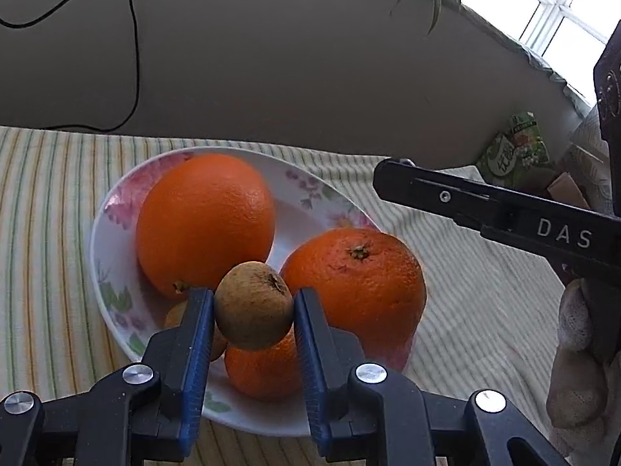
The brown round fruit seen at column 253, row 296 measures 0.9 inches across.
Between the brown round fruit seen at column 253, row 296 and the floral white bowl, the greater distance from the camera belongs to the floral white bowl.
